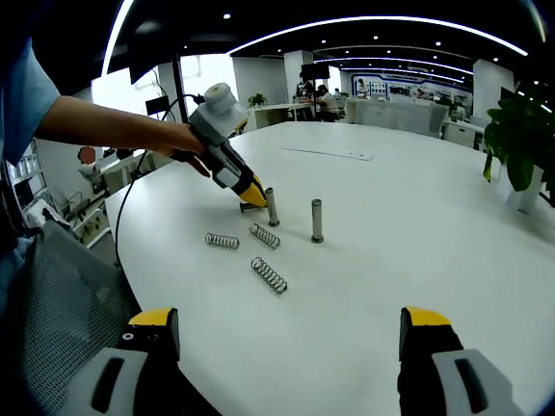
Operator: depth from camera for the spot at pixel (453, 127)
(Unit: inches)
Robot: ~60.7 in
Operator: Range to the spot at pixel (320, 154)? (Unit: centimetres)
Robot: ~57.6 cm
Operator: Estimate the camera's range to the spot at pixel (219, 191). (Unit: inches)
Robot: ~17.3 in
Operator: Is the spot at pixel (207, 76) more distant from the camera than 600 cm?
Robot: no
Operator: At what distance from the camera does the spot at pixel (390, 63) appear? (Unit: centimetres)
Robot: ~476.4 cm
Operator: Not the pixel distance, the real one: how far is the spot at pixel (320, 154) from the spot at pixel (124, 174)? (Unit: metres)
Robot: ~2.039 m
